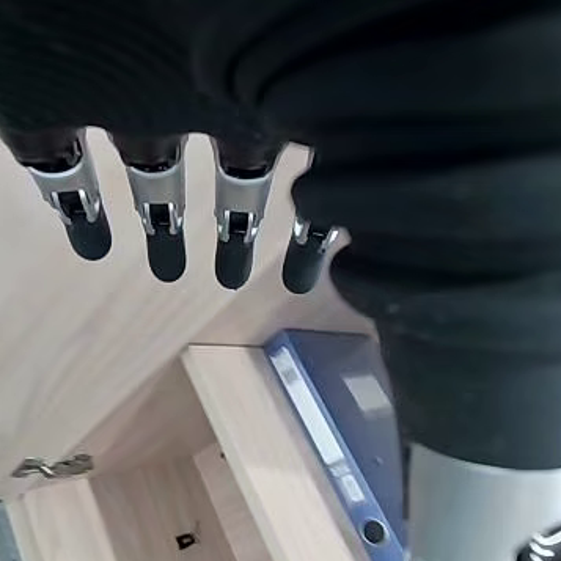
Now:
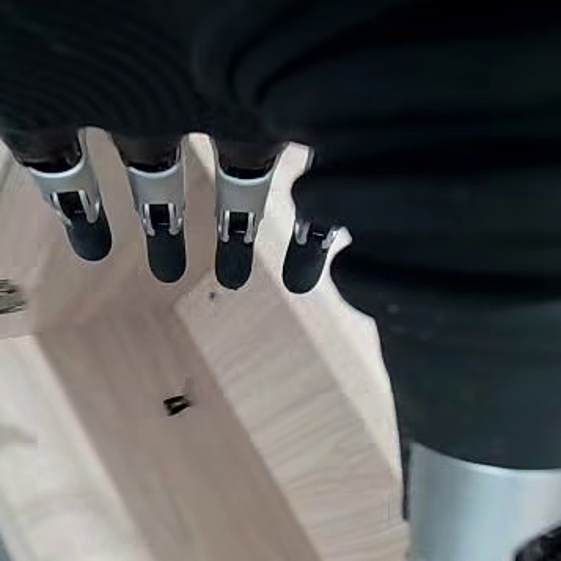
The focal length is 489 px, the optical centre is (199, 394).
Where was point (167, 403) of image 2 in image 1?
[178, 539]
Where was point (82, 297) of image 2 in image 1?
[130, 458]
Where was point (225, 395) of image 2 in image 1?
[225, 534]
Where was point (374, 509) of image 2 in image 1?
out of view
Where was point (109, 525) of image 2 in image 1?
out of view
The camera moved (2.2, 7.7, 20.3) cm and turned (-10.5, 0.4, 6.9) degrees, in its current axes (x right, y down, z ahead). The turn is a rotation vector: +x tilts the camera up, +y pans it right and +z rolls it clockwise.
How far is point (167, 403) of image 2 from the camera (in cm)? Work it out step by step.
Match in image 1: (178, 539)
Lens distortion: small
With the camera's turn undone = (178, 539) rotated by (10.5, -0.4, -6.9) degrees = (187, 447)
Disparity in y = 447 − 403 = 44 px
Pixels from centre = 447 − 394 = 53 px
Depth = (focal length × move down − pixels from centre × move ahead) / disparity = (489 × 7.7 − 53 × 20.3) / 44 = (3765.3 − 1075.9) / 44 = 2689.4 / 44 = 61.1 cm
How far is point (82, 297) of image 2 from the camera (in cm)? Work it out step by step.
Match in image 1: (130, 458)
Lens distortion: small
With the camera's turn undone = (130, 458) rotated by (10.5, -0.4, -6.9) degrees = (130, 376)
Disparity in y = 376 − 297 = 79 px
Pixels from centre = 376 − 394 = -18 px
Depth = (focal length × move down − pixels from centre × move ahead) / disparity = (489 × 7.7 − (-18) × 20.3) / 79 = (3765.3 − (-365.4)) / 79 = 4130.7 / 79 = 52.3 cm
